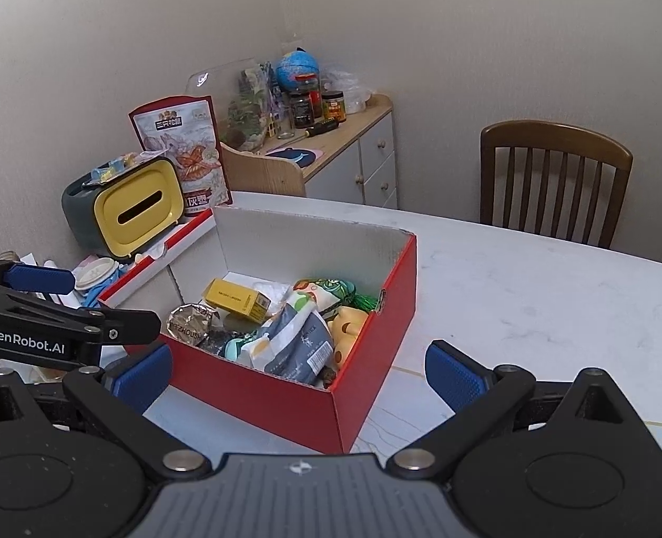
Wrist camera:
Question: Measure the surface at x=258, y=78 to the surface at x=441, y=84, straight line. Give it in cm. Roughly is fine.
Answer: Around 55 centimeters.

Question: Distance of the surface at x=42, y=131 from the lens, in cm? Roughly is fine.
Answer: Roughly 55 centimeters.

Question: Estimate the distance from the camera to the surface at x=530, y=304. Give it in cm. Roughly is fine.
Answer: Maybe 44 centimeters.

Question: Work out how far the surface at x=98, y=9 is from the camera's viewpoint. Give it in cm. Roughly is fine.
Answer: Approximately 57 centimeters.

